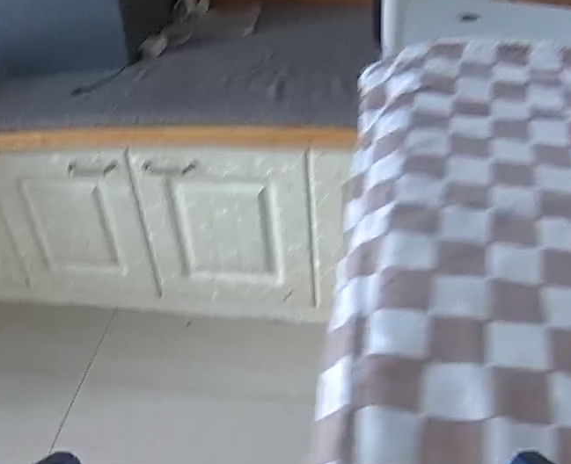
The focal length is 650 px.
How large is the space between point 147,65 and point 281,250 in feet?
1.560

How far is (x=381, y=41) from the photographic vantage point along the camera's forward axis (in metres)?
1.181

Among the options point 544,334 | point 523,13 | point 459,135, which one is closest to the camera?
point 544,334

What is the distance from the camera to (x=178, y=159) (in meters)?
1.198

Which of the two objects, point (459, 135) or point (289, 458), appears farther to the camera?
point (289, 458)

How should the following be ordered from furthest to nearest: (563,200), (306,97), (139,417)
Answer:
(139,417), (306,97), (563,200)

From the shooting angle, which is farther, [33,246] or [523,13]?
[33,246]

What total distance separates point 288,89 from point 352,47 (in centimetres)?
21.9

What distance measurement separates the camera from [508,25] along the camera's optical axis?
825 millimetres

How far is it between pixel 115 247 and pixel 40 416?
39.6 centimetres

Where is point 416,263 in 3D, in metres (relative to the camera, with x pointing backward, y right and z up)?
(-0.441, 0.089, -0.021)

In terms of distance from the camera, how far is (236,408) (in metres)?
1.253

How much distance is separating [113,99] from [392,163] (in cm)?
80.1

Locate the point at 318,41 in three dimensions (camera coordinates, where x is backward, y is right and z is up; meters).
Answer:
(-1.331, 0.066, 0.399)

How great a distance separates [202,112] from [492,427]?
0.893 meters

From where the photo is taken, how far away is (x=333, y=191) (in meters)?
1.189

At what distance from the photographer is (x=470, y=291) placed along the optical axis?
41.6 centimetres

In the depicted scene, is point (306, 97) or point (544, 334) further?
point (306, 97)

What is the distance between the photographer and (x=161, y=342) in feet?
4.631

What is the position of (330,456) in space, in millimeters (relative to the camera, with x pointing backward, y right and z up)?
(-326, 23, -116)

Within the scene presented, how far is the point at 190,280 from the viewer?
139.5 cm

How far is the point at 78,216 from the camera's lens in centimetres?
133.2

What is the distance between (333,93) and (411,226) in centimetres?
71.2
